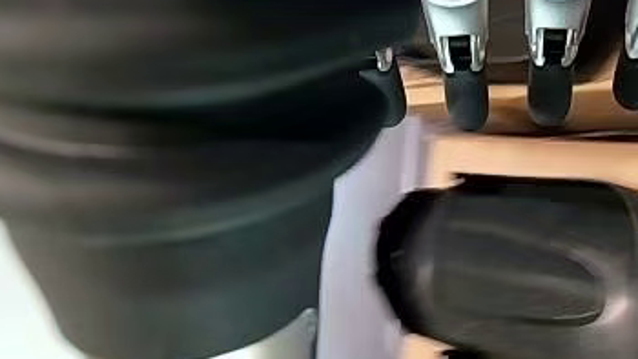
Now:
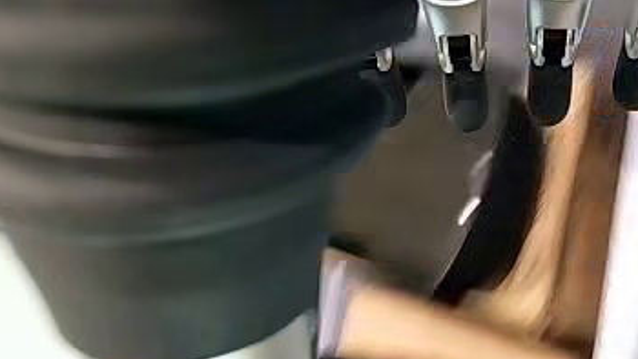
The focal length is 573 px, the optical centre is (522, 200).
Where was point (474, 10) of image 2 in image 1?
on the gripper
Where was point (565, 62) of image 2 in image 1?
on the gripper
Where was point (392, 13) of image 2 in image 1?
on the gripper
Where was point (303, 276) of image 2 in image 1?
on the gripper
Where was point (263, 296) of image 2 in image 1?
on the gripper
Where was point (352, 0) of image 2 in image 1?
on the gripper
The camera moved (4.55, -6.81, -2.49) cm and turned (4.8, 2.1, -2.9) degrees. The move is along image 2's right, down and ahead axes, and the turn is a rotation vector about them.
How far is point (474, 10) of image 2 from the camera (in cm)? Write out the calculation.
Match in image 1: it moves with the camera, so can't triangulate
Depth ≈ 14.5 cm
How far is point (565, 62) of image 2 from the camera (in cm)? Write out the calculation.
Match in image 1: it moves with the camera, so can't triangulate
Depth ≈ 16.9 cm
